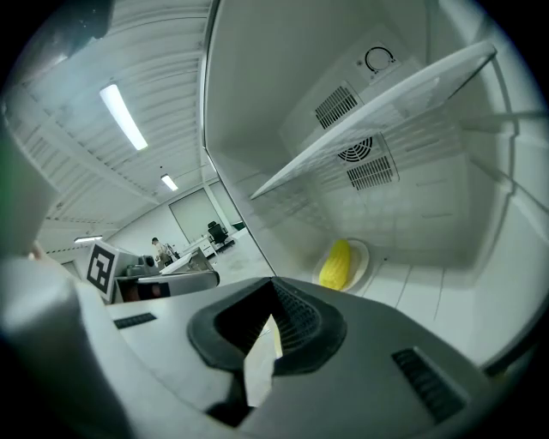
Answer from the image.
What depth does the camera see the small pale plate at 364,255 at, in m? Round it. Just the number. 0.3
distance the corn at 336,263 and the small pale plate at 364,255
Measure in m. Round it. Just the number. 0.1
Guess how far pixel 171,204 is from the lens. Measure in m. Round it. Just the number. 4.1
